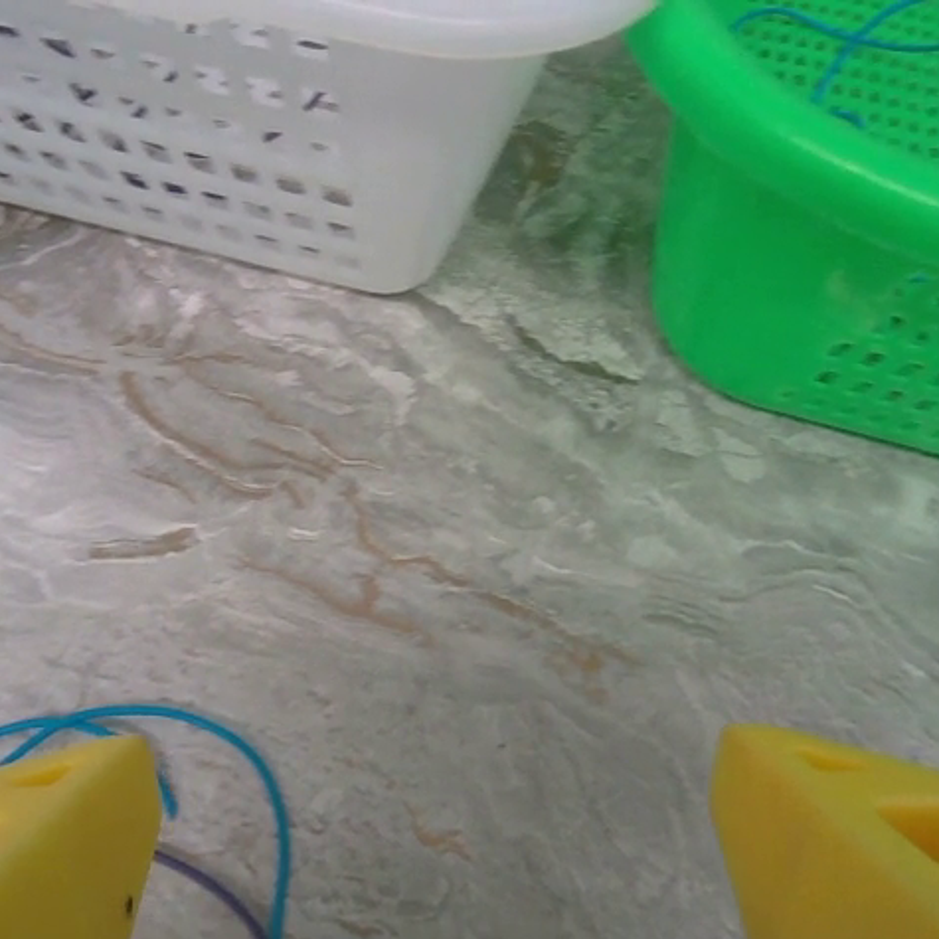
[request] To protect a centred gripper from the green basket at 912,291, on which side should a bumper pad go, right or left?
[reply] right
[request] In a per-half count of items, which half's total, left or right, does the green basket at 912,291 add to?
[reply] right
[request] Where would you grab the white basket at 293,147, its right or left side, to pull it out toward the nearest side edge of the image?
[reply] left
